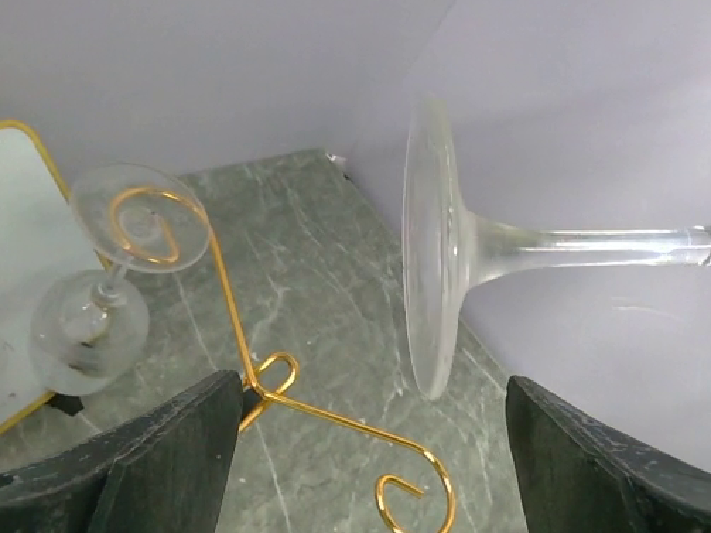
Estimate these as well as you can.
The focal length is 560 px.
- How far would the fingers have to move in a straight line to touch the gold-rimmed white tray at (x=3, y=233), in cm? Leave out the unit.
= 42.3
